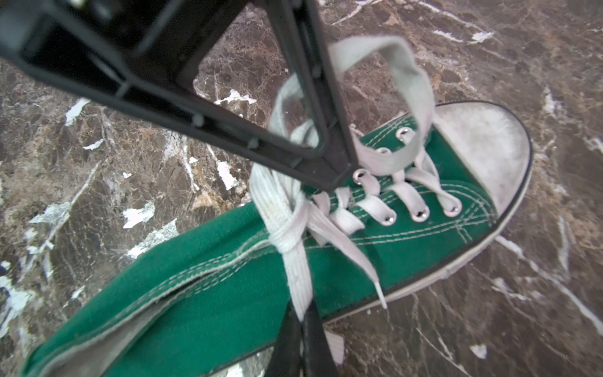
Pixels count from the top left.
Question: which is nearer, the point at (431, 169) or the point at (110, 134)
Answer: the point at (431, 169)

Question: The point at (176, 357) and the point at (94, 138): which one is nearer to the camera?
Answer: the point at (176, 357)

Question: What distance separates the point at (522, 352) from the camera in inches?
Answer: 4.6 inches

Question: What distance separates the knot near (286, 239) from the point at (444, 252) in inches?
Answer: 3.4 inches

